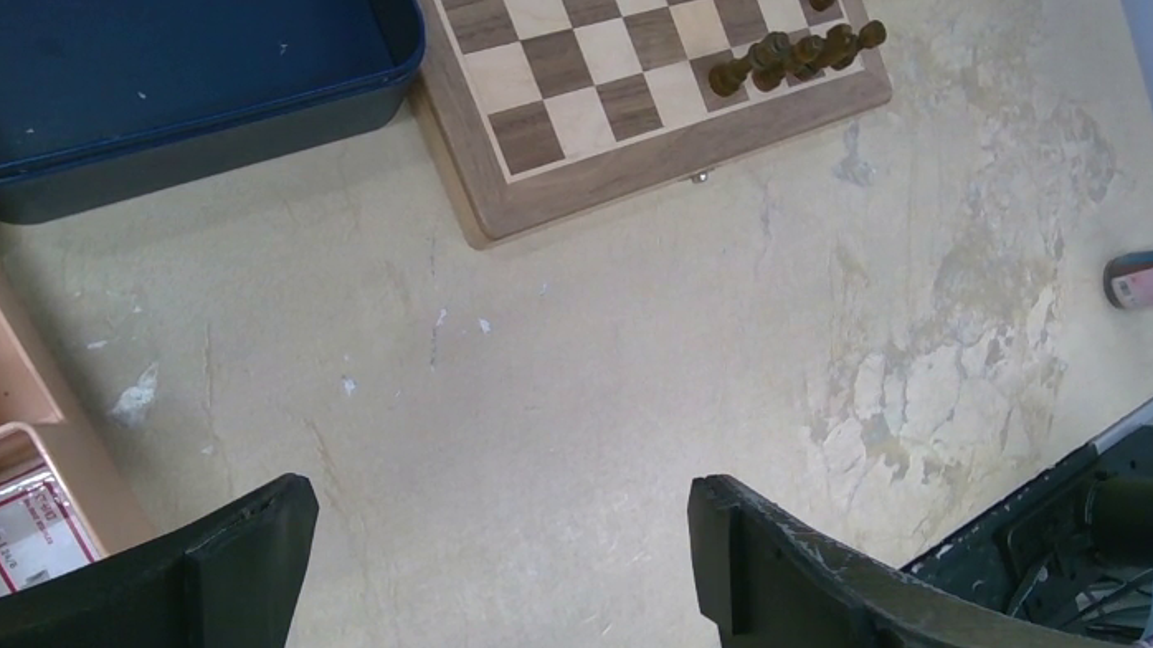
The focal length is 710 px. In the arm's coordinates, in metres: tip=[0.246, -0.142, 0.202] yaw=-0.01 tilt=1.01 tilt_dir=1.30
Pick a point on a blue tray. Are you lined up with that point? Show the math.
Blue tray: pixel (81, 86)
Where the gripper would land if lowered vertically: (369, 473)
Error right in the picture ≈ -0.123 m
Error up in the picture ≈ 0.157 m
Picture right, in the arm's axes = (cos(yaw), sin(yaw)) = (cos(-0.01), sin(-0.01)) = (1.000, -0.010)
Picture up, in the arm's axes = (-sin(yaw), cos(yaw)) = (0.010, 1.000)
Move = error right × picture right + error up × picture up = -0.123 × (1.000, -0.010) + 0.157 × (0.010, 1.000) = (-0.121, 0.158) m
New position = tip + move = (0.246, -0.142) + (-0.121, 0.158) = (0.125, 0.016) m
Distance to move = √((-0.121)² + 0.158²) = 0.199 m
Lined up (within 0.02 m)? 0.199 ≥ 0.02, so no
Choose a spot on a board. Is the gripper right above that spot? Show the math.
Board: pixel (574, 111)
Where the gripper would land if lowered vertically: (369, 473)
Error right in the picture ≈ 0.088 m
Error up in the picture ≈ 0.175 m
Picture right, in the arm's axes = (cos(yaw), sin(yaw)) = (cos(-0.01), sin(-0.01)) = (1.000, -0.010)
Picture up, in the arm's axes = (-sin(yaw), cos(yaw)) = (0.010, 1.000)
Move = error right × picture right + error up × picture up = 0.088 × (1.000, -0.010) + 0.175 × (0.010, 1.000) = (0.090, 0.174) m
New position = tip + move = (0.246, -0.142) + (0.090, 0.174) = (0.336, 0.032) m
Distance to move = √(0.090² + 0.174²) = 0.196 m
Lined up (within 0.02 m)? 0.196 ≥ 0.02, so no
